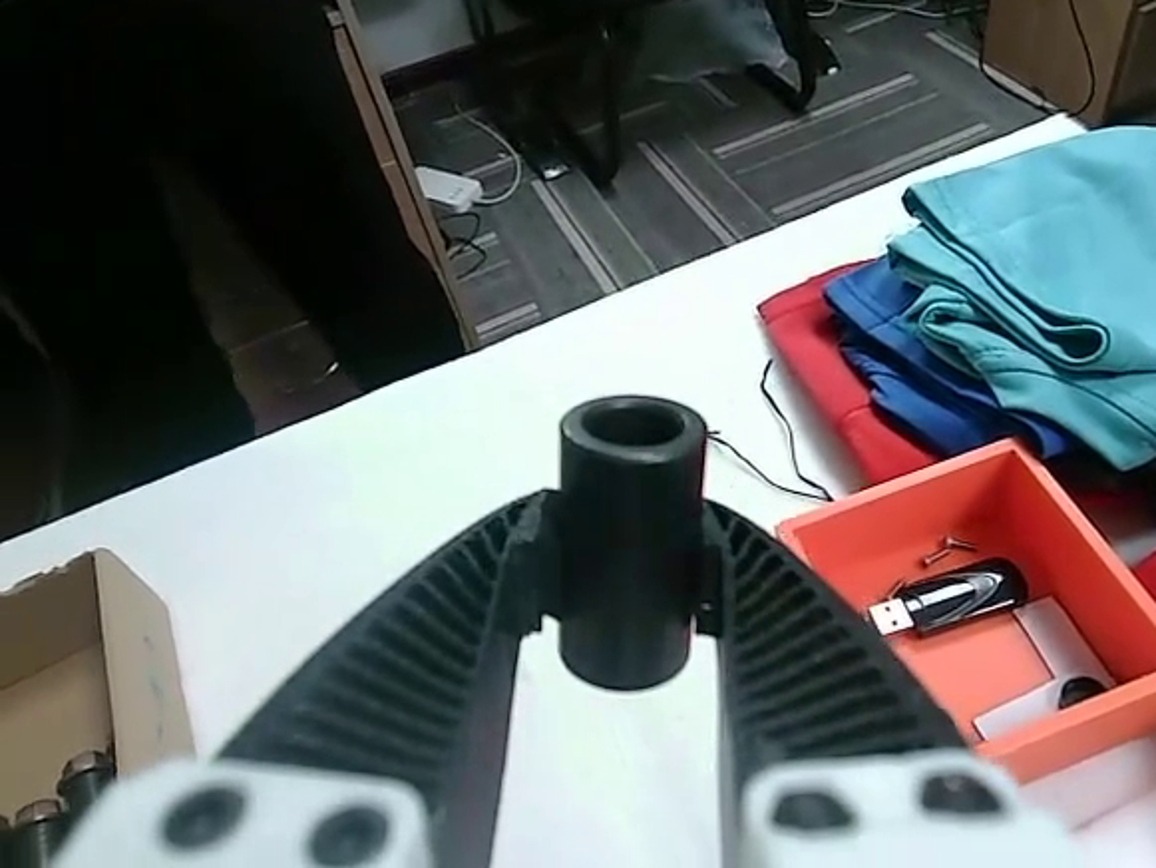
A gripper closing on the black sleeve needs an opening of about 0.8 inches.
The length of the black sleeve is about 1.7 inches.
In camera coordinates, the black sleeve has a depth of 4.8 inches.
